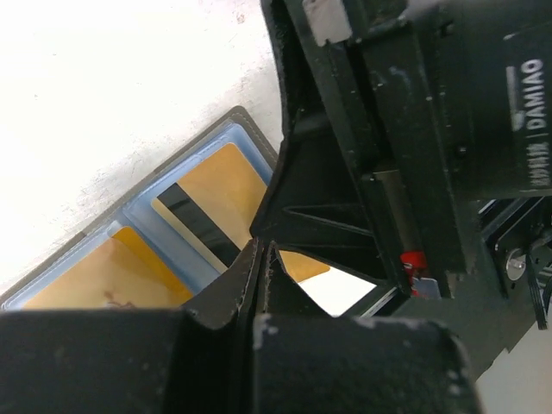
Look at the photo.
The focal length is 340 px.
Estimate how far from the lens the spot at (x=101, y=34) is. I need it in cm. about 15.3 cm
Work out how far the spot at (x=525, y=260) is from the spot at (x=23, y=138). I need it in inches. about 15.1 in
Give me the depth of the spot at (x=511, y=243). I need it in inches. about 11.7 in
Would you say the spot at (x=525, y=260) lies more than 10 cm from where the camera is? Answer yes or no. yes
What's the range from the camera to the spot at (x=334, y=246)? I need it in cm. about 14.2 cm
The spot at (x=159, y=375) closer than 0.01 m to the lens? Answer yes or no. no
